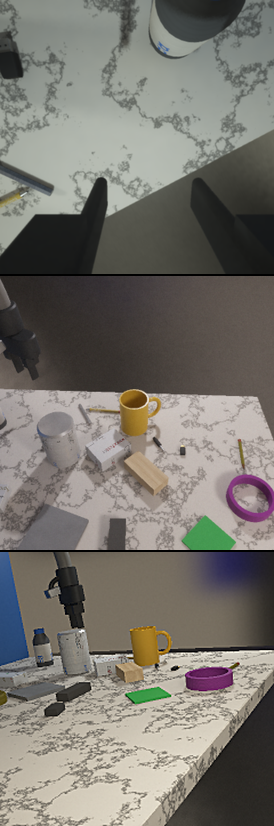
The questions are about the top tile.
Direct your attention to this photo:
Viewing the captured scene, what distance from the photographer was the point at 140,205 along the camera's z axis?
44.99 inches

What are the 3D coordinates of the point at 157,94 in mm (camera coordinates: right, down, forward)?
(21, -43, 193)

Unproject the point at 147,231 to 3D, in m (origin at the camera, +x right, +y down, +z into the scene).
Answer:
(0.063, 0.587, 1.186)

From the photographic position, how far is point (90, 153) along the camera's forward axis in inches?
8.18

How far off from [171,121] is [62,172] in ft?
0.432

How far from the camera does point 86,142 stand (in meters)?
0.205

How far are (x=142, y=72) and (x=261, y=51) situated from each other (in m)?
0.116

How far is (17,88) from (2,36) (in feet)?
0.160

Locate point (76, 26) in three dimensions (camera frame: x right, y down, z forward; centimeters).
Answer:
(-5.6, -10.3, 17.8)

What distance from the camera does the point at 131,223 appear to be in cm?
117.3

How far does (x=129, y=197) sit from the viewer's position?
0.220m

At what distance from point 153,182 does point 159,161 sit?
26 mm

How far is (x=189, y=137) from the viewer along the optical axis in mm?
203

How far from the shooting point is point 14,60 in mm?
176

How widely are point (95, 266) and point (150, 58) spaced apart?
4.747ft

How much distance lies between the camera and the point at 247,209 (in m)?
1.148

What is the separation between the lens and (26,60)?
185mm
